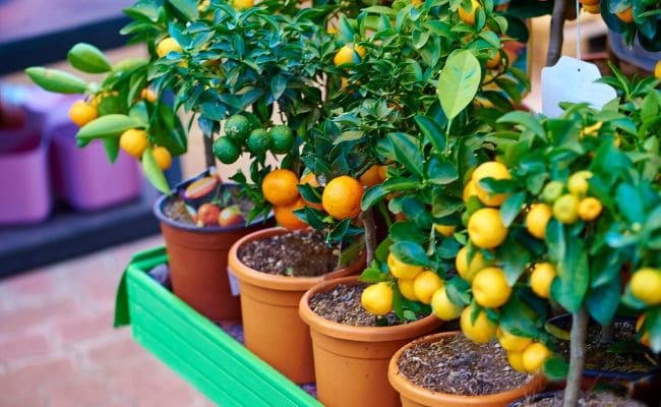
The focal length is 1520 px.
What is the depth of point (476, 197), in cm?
142.2
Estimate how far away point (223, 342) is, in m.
1.882
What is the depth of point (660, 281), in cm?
130.2
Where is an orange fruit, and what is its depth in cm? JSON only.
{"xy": [343, 197], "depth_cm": 163.8}
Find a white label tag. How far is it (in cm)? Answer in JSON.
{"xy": [573, 85], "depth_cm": 162.5}
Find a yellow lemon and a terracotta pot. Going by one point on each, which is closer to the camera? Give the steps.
Yellow lemon: at (491, 288), depth ≈ 140.5 cm
Terracotta pot: at (279, 311), depth ≈ 181.3 cm
Compare the depths: 140.5 < 181.3
Answer: yellow lemon
